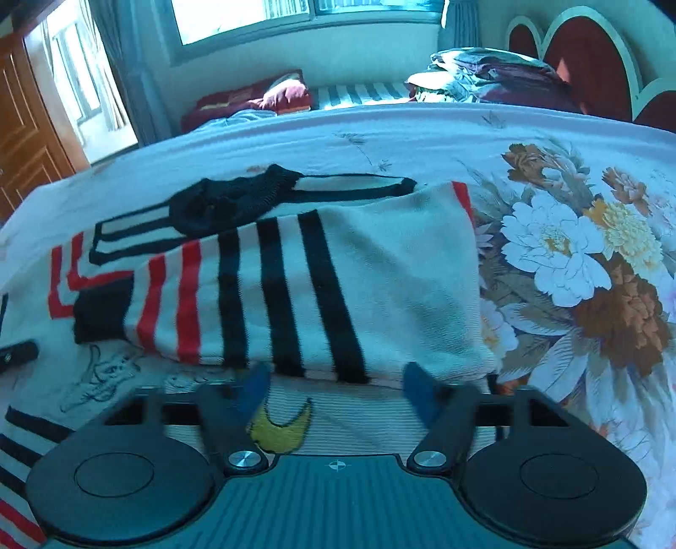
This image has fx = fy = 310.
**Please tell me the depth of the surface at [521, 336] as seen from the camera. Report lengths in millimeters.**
It's 192 mm away.

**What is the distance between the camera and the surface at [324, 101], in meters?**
1.350 m, roughly.

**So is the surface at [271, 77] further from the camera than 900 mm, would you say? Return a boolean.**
True

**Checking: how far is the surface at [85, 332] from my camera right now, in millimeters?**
Looks like 221 mm.

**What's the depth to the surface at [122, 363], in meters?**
I'd say 0.208 m.

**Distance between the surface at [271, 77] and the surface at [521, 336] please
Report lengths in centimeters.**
Close to 183.3 cm.

